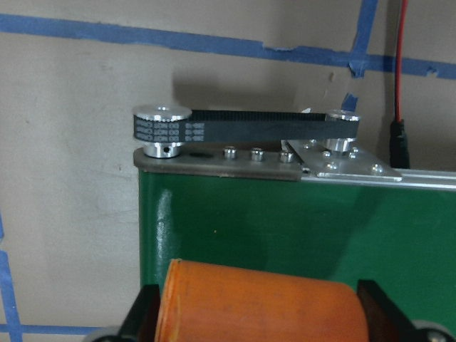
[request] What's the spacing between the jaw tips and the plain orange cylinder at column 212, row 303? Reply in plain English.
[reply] From the fingertips, the distance to the plain orange cylinder comes to 39 millimetres.
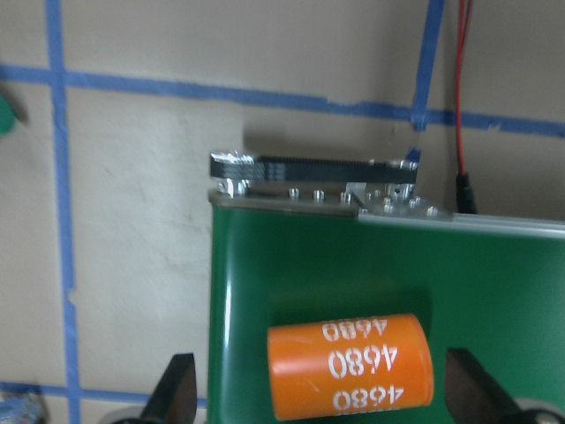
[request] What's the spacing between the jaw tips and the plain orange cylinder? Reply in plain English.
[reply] From the fingertips, the distance to the plain orange cylinder comes to 63 millimetres.
